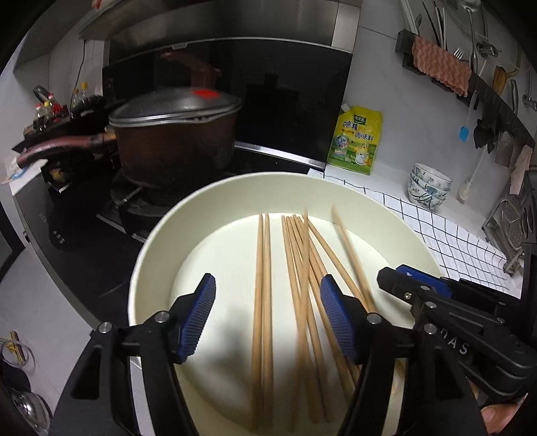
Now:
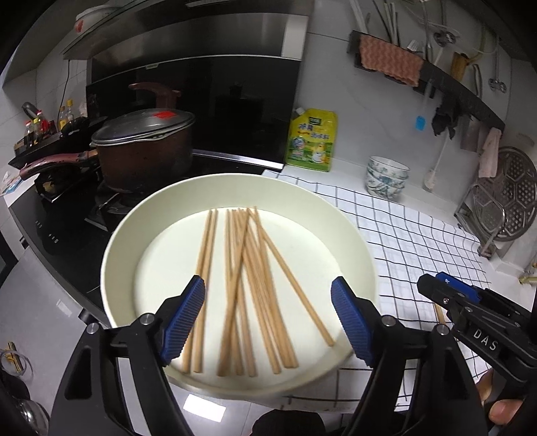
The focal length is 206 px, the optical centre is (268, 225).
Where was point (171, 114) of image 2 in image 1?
[213, 94]
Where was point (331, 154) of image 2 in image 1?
[374, 156]
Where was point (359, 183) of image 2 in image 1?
[400, 190]
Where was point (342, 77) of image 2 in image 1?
[389, 76]
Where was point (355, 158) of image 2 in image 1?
[396, 162]
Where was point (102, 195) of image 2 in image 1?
[119, 188]
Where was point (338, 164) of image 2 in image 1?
[380, 168]
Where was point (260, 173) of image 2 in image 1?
[306, 172]
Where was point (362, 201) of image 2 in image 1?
[408, 211]
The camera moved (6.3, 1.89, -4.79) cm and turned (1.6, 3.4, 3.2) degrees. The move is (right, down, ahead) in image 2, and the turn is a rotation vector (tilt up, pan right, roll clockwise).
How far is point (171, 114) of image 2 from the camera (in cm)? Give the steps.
Same point in image 1: (213, 94)
Lens distortion: too large to triangulate
Depth ≈ 26.4 cm
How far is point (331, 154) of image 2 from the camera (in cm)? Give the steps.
Same point in image 1: (374, 156)
Lens distortion: too large to triangulate
Depth ≈ 53.6 cm
